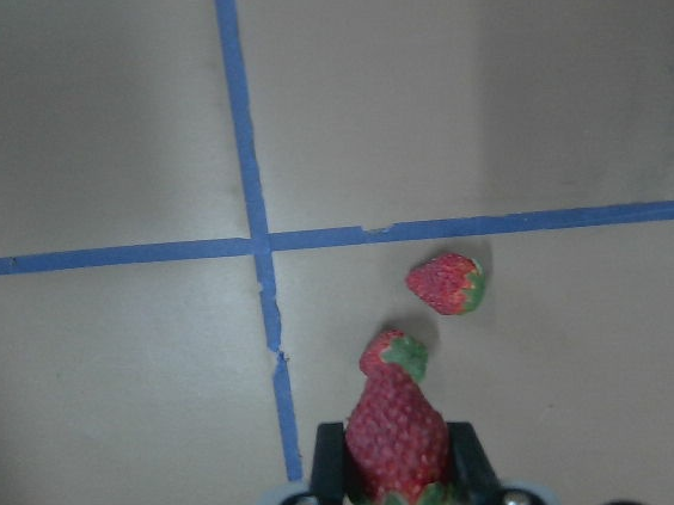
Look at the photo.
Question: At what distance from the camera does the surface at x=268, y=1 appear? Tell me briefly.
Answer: 26.0 cm or so.

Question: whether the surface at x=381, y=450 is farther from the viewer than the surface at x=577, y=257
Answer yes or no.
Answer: no

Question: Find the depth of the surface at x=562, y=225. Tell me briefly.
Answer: The camera is 27.9 cm from the surface at x=562, y=225.

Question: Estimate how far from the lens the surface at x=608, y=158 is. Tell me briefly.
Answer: Roughly 26.8 cm.

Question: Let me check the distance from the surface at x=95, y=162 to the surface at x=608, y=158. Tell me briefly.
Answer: It comes to 25.8 cm.

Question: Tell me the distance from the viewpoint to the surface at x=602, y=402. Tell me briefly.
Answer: I'd estimate 30.5 cm.

